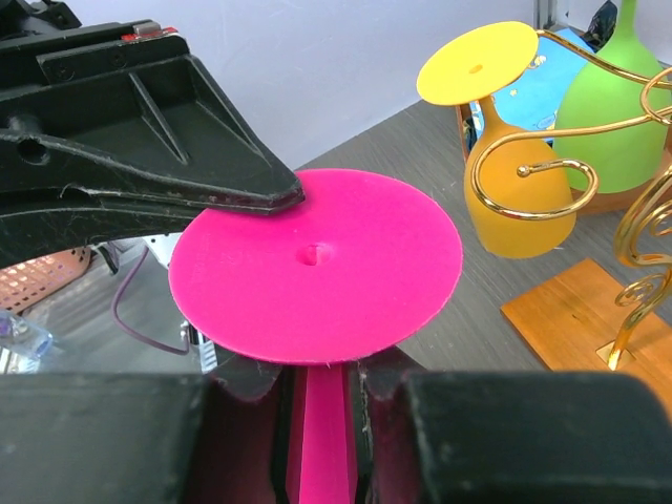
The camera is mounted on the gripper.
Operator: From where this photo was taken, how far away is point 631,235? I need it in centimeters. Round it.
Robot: 26 cm
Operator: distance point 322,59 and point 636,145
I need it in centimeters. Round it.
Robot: 58 cm
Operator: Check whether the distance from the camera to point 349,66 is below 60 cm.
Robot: no
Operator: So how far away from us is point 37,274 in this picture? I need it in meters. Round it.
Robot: 0.87 m
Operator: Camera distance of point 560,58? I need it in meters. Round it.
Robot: 0.62 m
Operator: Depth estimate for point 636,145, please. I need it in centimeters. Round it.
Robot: 31 cm
